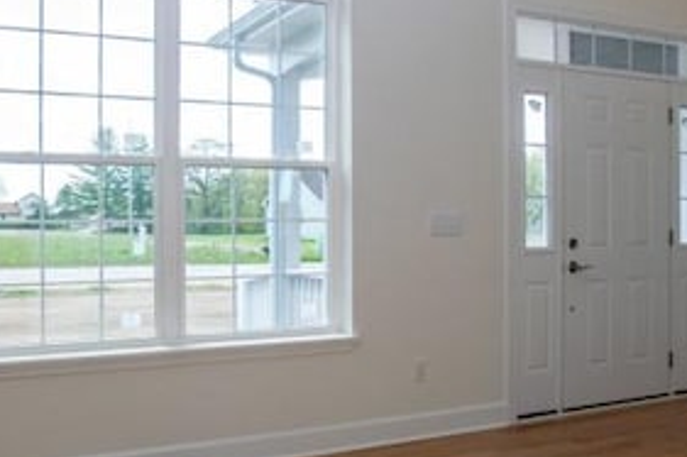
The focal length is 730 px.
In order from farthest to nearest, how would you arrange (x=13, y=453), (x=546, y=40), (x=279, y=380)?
(x=546, y=40) → (x=279, y=380) → (x=13, y=453)

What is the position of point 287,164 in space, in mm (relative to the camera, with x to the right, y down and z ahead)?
(-315, -344, 3962)

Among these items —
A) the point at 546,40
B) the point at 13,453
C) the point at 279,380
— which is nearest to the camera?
the point at 13,453

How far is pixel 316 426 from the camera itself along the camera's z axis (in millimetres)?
3941

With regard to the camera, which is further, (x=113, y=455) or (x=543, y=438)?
(x=543, y=438)

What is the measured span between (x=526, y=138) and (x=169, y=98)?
2.27m

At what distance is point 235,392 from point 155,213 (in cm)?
101

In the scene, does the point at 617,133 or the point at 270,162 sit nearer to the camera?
the point at 270,162

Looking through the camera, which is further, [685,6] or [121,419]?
[685,6]

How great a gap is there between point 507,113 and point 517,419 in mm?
1878

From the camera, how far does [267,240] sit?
395cm

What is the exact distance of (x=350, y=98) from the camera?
406 cm

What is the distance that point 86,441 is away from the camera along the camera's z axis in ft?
11.1

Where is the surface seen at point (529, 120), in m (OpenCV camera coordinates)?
(1.15, -0.68, 4.70)

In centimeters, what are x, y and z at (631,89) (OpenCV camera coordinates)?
(193, -94, 509)

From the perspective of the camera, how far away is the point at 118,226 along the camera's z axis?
357 centimetres

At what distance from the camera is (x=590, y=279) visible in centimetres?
490

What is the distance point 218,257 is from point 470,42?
6.53 feet

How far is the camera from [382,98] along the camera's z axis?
4150mm

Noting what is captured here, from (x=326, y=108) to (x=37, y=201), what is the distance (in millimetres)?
1628

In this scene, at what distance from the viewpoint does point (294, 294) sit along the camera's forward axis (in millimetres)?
4020

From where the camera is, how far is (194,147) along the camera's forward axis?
374 cm

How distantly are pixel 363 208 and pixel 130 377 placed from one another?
1530 mm
